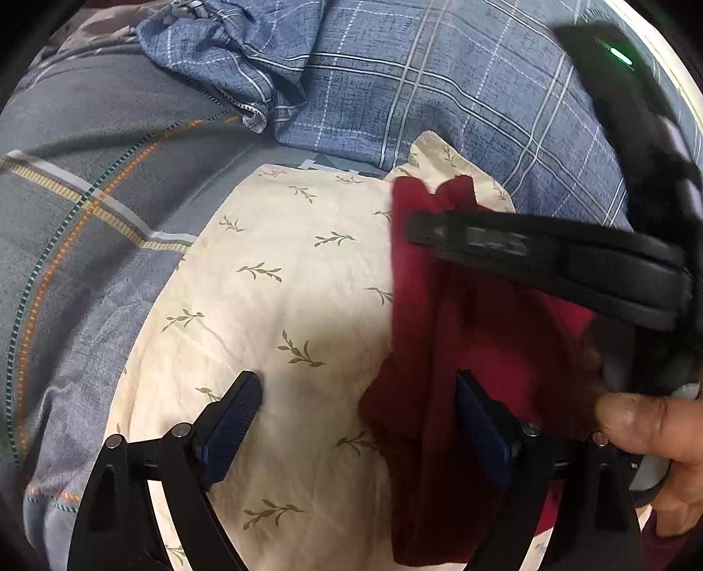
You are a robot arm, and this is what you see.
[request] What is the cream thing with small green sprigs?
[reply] A piece of printed cloth
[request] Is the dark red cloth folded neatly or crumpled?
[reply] The dark red cloth is crumpled.
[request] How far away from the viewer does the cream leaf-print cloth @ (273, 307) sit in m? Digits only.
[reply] 0.141
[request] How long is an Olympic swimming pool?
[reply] An Olympic swimming pool is 50 metres long.
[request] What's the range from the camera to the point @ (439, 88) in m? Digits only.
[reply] 0.204
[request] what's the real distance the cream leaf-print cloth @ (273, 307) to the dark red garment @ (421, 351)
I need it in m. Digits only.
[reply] 0.080
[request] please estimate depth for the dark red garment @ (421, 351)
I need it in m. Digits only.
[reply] 0.128
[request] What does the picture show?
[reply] A black gripper, with a hand at the right edge, is over a crumpled dark red cloth lying on cream leaf-print fabric, with blue and grey-blue fabrics around it.
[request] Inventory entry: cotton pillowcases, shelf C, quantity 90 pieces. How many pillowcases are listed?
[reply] The inventory lists 90 pillowcases.
